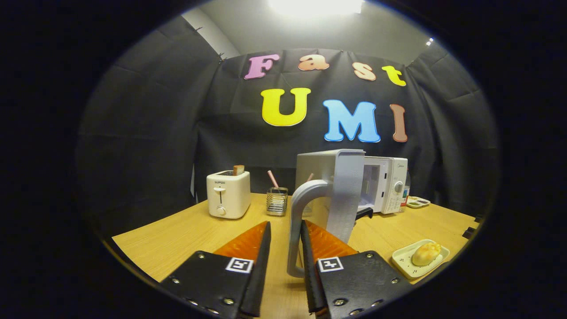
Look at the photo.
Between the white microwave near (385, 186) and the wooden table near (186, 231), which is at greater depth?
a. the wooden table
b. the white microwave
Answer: b
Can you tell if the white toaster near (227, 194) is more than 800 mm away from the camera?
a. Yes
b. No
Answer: b
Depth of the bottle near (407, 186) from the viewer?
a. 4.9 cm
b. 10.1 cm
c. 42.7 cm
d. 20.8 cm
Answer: c
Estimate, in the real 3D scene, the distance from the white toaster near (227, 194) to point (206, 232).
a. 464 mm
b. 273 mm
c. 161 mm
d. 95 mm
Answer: c
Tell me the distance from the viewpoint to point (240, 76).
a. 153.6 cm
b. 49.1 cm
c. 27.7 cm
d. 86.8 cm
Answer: d
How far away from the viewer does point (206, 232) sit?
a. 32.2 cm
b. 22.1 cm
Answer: a
